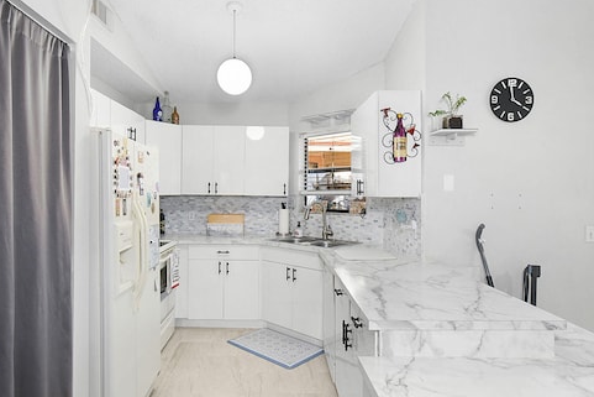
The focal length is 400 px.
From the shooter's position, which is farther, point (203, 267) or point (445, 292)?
point (203, 267)

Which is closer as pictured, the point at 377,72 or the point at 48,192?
the point at 48,192

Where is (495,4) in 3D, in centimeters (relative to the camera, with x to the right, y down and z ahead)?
(136, -133, 279)

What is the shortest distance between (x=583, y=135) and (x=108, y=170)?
3038 millimetres

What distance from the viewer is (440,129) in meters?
2.69

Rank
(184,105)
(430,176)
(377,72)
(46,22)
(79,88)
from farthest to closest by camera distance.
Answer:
(184,105), (377,72), (430,176), (79,88), (46,22)

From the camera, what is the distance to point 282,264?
12.7 ft

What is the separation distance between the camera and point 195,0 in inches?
112

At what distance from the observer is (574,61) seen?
110 inches

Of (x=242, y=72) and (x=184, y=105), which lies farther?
(x=184, y=105)

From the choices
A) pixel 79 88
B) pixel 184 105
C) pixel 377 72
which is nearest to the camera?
pixel 79 88

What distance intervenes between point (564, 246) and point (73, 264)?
3053mm

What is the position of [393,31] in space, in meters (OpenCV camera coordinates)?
(0.78, -1.36, 3.27)

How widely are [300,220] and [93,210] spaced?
2785 mm

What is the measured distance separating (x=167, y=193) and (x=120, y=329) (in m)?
2.25

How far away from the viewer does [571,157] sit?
2.82 m

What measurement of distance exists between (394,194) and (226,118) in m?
2.60

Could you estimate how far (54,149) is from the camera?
1646 mm

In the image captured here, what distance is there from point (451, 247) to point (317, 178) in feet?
6.27

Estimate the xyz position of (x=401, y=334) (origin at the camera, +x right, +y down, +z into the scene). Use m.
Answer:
(0.39, 0.51, 1.51)

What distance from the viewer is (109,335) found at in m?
2.00

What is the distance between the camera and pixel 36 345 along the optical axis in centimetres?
150

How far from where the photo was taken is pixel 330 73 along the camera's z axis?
3963 mm
